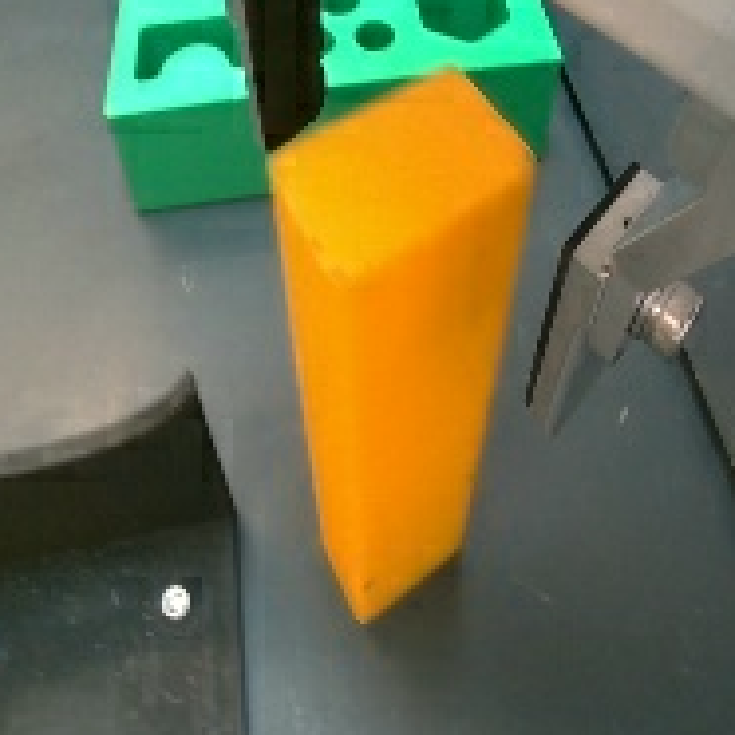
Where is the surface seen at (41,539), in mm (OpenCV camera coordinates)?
(-123, 49, 234)

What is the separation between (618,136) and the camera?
335 mm

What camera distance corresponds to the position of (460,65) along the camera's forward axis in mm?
307

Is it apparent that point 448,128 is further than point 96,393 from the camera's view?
No

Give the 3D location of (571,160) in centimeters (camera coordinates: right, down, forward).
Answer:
(11.7, -8.9, 34.9)

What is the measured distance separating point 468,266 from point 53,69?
36.9 cm

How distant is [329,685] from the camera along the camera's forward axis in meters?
0.229

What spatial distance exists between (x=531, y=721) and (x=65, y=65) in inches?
15.52

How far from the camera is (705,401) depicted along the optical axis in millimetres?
271

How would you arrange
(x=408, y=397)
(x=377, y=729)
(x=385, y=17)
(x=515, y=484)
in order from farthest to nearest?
(x=385, y=17) → (x=515, y=484) → (x=377, y=729) → (x=408, y=397)

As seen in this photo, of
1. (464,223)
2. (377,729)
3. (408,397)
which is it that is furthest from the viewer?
(377,729)

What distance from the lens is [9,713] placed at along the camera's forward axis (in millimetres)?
220

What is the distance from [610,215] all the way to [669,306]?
0.018 metres

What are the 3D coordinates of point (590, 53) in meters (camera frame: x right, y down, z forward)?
(0.134, -0.142, 0.364)

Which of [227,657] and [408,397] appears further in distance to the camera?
[227,657]

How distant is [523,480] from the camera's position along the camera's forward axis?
26.3 cm

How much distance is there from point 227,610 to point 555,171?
9.68 inches

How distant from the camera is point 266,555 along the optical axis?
252 millimetres

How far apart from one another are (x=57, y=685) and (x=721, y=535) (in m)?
0.261

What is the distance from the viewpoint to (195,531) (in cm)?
24.8

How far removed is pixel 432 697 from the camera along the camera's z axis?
0.226 m

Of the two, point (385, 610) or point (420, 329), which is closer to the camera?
point (420, 329)

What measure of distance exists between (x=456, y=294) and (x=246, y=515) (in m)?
0.152
